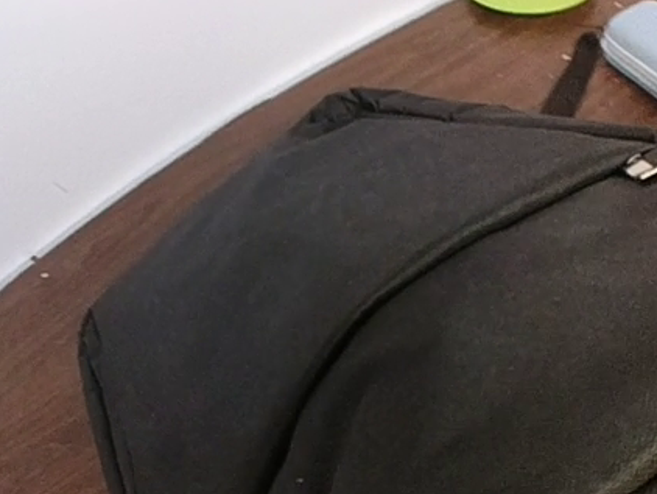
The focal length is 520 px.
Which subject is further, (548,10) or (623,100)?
(548,10)

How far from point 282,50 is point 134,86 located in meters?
0.162

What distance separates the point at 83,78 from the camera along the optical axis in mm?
466

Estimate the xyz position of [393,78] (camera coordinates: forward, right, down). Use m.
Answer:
(0.498, 0.063, -0.166)

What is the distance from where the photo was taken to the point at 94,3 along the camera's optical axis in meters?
0.421

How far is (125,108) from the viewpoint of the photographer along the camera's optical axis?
1.675 ft

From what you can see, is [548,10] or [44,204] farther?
[44,204]

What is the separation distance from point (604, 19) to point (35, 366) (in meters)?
0.680

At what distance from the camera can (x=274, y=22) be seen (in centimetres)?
51.4

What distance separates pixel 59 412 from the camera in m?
0.426

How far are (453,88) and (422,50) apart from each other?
71 millimetres

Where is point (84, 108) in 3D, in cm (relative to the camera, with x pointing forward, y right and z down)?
(48.9, -25.0, -14.4)

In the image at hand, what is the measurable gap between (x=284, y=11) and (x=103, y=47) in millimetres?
187

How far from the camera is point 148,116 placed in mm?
529

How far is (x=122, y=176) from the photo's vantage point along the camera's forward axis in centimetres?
56.2

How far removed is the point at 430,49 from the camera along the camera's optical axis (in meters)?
0.505

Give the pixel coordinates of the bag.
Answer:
(458, 349)
